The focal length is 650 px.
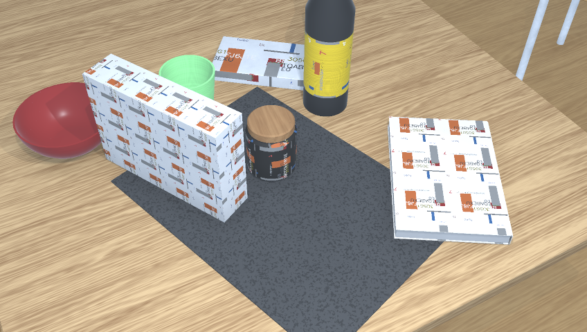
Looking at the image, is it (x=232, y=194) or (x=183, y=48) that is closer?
(x=232, y=194)

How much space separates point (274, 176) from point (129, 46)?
17.61 inches

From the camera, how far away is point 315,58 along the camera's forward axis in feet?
3.304

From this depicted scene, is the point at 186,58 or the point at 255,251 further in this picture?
the point at 186,58

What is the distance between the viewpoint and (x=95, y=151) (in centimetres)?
102.5

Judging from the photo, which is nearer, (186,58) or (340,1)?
(340,1)

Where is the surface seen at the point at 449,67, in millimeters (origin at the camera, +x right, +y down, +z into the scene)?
(286, -180, 1182)

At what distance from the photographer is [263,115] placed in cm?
94.0

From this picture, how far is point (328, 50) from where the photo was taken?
0.989m

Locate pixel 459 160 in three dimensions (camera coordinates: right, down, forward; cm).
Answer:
(25.3, -0.8, 98.5)

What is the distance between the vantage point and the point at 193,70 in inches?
40.34

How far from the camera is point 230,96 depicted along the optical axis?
1120 millimetres

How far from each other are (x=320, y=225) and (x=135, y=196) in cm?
27.7

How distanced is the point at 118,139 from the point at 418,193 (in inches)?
17.55

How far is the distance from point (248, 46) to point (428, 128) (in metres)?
0.368

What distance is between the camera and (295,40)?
123.7cm

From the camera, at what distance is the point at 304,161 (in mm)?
1009
